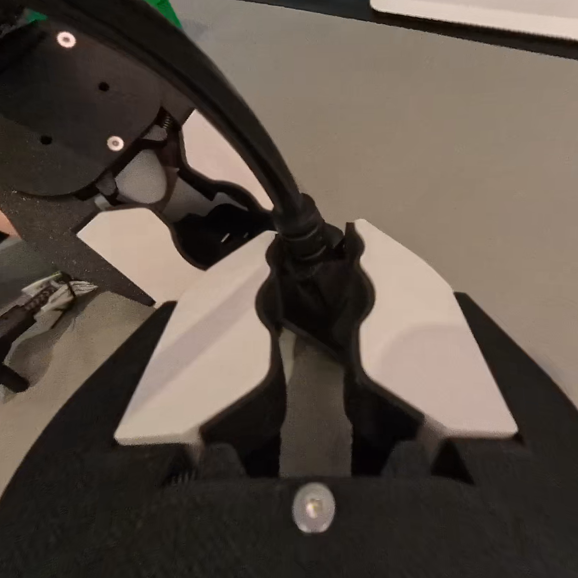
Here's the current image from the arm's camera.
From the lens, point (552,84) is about 7.4 inches away.
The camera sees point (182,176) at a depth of 6.8 inches.
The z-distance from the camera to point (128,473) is 2.5 inches.
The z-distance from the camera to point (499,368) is 2.9 inches.
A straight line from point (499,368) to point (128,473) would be 2.7 inches long.
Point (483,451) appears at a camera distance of 2.4 inches.
